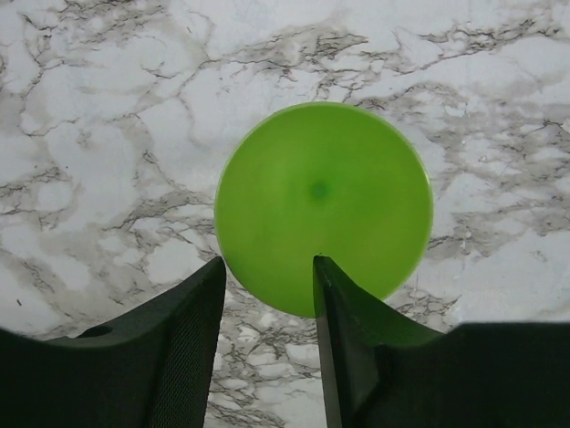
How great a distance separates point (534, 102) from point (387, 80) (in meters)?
0.11

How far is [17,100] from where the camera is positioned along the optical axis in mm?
316

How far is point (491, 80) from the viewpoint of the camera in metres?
0.27

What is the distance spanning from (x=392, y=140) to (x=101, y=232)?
285 millimetres

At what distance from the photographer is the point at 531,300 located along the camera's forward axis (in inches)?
11.50

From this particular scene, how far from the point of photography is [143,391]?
0.07 metres

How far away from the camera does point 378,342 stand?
6.1 cm

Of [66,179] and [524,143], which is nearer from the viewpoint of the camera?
[524,143]

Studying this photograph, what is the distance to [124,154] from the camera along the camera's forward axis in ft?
1.02

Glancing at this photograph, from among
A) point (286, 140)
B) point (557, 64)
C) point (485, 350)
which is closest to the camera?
point (485, 350)

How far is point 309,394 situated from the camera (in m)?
0.32

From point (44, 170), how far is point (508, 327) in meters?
0.38

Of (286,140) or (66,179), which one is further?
(66,179)

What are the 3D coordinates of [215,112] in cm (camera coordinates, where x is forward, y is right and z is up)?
(29.9, -5.8, 8.4)

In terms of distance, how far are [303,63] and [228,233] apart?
0.656ft

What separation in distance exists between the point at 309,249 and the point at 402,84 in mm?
196

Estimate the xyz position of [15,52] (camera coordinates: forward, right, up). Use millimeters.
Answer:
(310, -233, 140)

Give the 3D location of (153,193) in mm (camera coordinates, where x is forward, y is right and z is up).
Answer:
(314, -115, 18)

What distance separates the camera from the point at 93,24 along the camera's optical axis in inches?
11.81

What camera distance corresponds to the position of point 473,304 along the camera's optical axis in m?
0.30

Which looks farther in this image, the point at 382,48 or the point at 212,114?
the point at 212,114

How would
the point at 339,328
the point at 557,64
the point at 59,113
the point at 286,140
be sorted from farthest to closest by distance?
the point at 59,113 → the point at 557,64 → the point at 286,140 → the point at 339,328

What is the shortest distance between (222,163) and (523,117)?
0.24 metres
